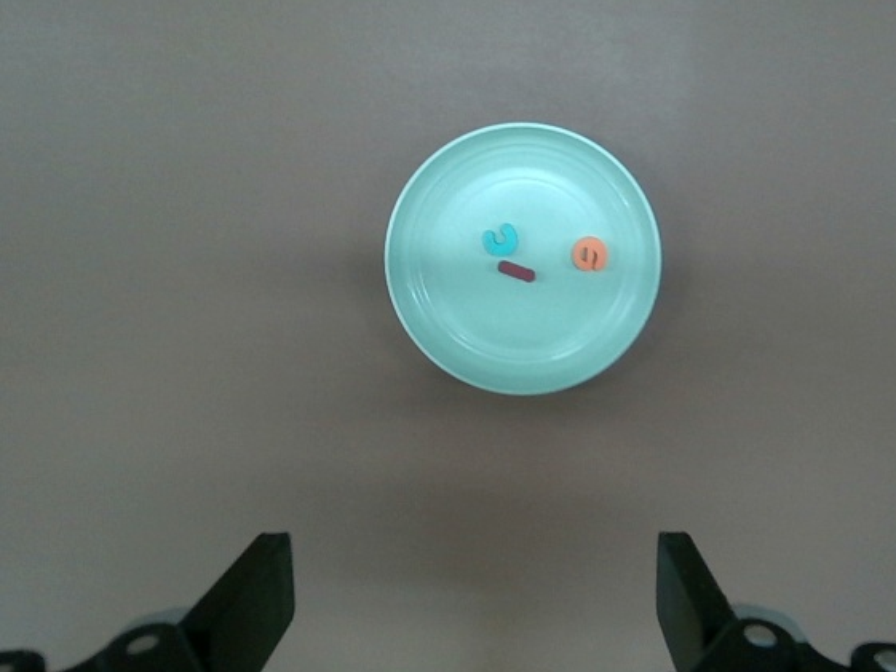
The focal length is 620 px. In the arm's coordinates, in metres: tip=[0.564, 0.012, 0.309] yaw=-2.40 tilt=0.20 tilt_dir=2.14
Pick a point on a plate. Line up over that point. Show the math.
Plate: at (523, 252)
Spot straight below the gripper: (516, 277)
Error right in the picture ≈ 0.006 m
Error up in the picture ≈ 0.018 m
Picture right, in the arm's axes = (cos(yaw), sin(yaw)) = (cos(-2.40), sin(-2.40)) = (-0.737, -0.675)
Picture up, in the arm's axes = (-sin(yaw), cos(yaw)) = (0.675, -0.737)
Move = error right × picture right + error up × picture up = 0.006 × (-0.737, -0.675) + 0.018 × (0.675, -0.737) = (0.008, -0.017) m
Goal = tip + move = (0.564, 0.012) + (0.008, -0.017) = (0.572, -0.005) m
Length of the move = √(0.008² + (-0.017)²) = 0.019 m
Lined up already (within 0.02 m)? 0.019 < 0.02, so yes
